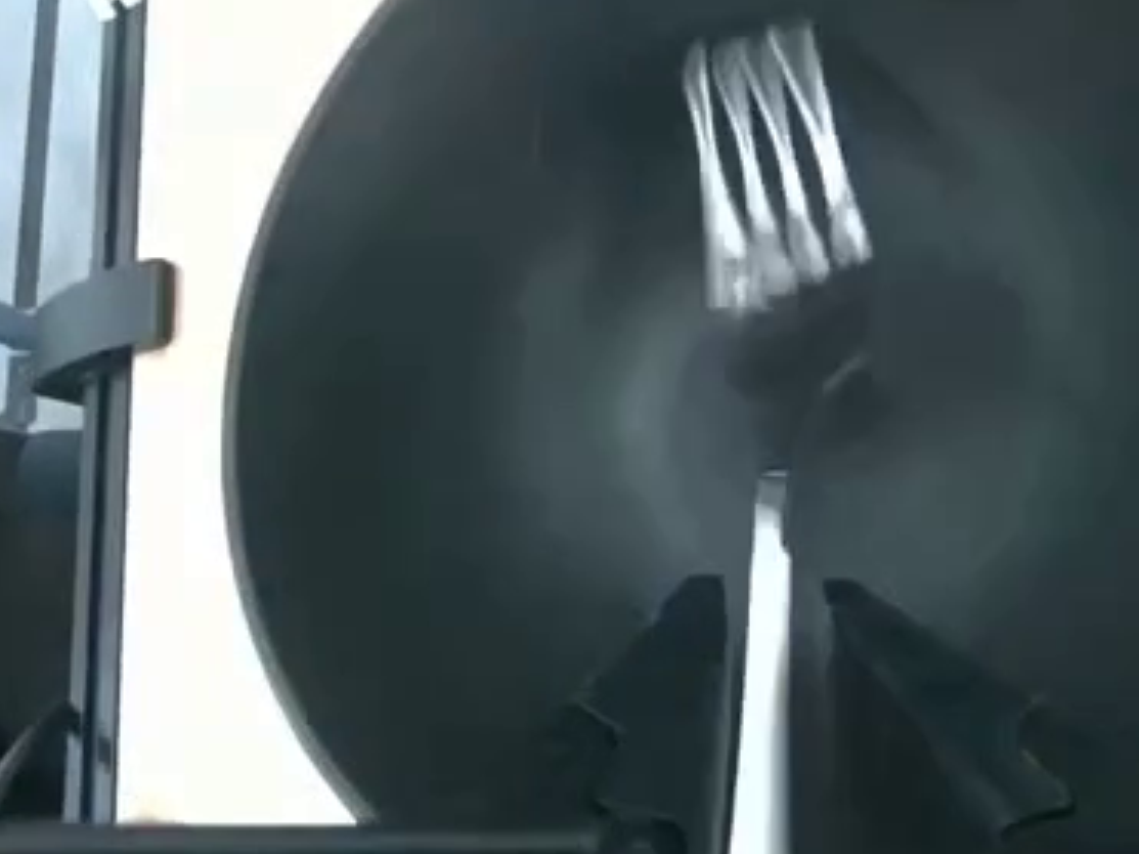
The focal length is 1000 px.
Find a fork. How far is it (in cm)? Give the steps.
Location: (765, 182)
Edge pixels: (732, 38), (794, 288)
Apparent size = sqrt((794 - 732)^2 + (288 - 38)^2) = 258 px
True size ≈ 4.5 cm
Distance from the camera = focal length * true size / apparent size = 1000 * 4.5 / 258 = 17.4 cm
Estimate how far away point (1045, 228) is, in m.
0.158
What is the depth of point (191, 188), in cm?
30.4
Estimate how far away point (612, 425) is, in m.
0.186
